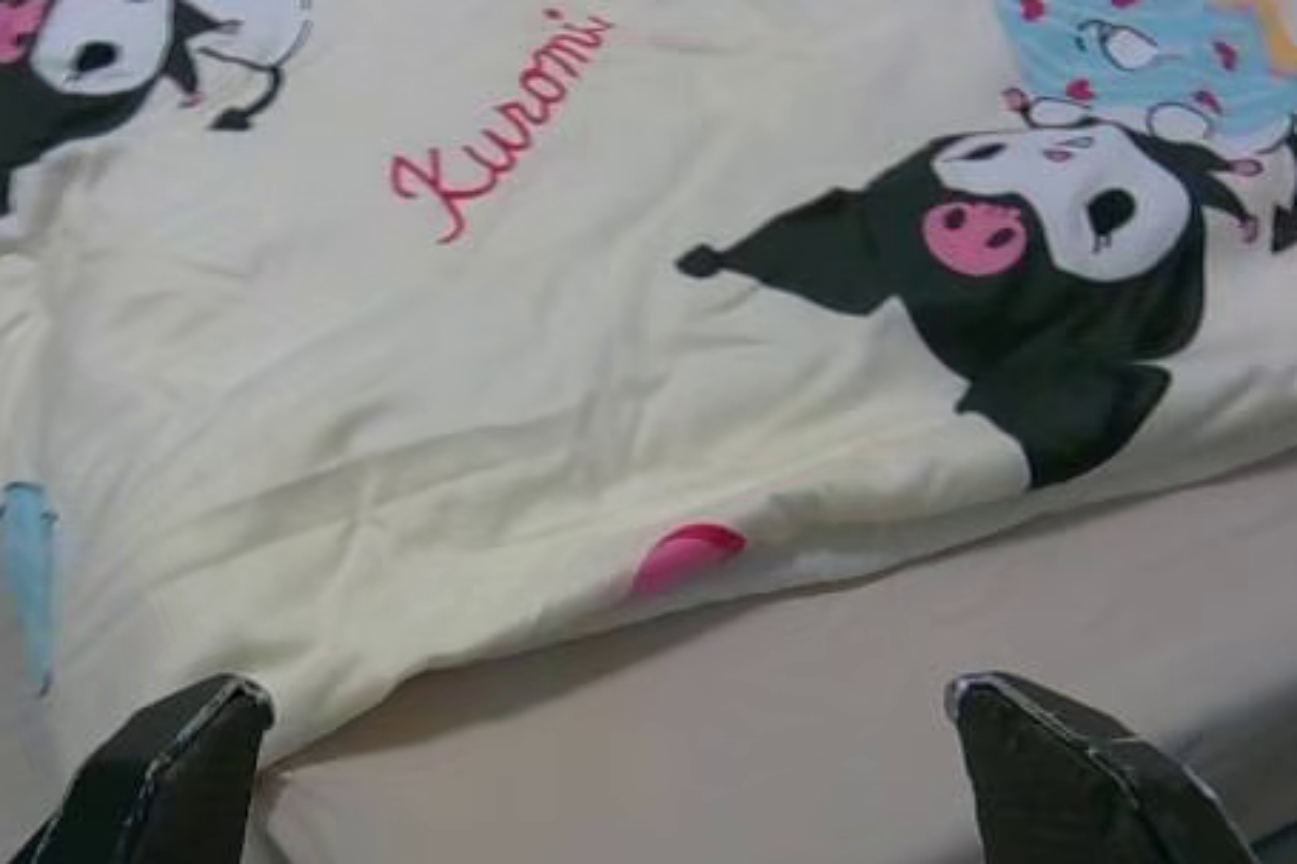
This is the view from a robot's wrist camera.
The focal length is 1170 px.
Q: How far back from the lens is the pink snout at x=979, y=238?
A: 0.461 m from the camera.
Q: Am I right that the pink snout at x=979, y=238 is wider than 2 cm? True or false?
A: true
